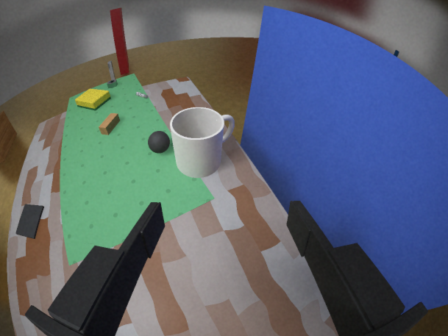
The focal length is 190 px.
(1) Does the tile seen at (29, 220) appear deeper in the image than the sponge seen at (93, 99)? Answer yes or no.
Solution: No
(2) Looking from the camera, how much further away is the block seen at (109, 123) than the mug seen at (198, 150)? Use cm.
Solution: 9.5
(3) Do you think the nut seen at (112, 84) or the ball seen at (159, 142) is closer to the camera?
Solution: ball
